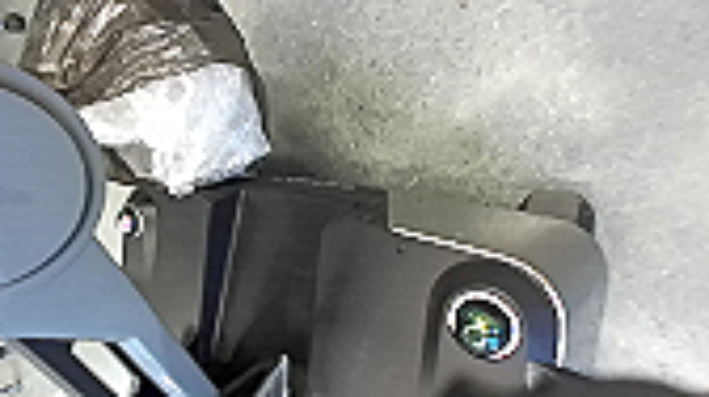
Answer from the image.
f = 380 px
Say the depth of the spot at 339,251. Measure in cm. The depth is 38.2 centimetres.
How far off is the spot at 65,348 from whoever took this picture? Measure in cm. Roughly 27.2 centimetres.
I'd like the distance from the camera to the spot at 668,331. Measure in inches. Somewhere near 17.8 inches.
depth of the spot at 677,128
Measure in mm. Estimated at 426 millimetres.
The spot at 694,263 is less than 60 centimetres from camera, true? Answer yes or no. yes
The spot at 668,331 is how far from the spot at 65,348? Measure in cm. Close to 61.0 centimetres.
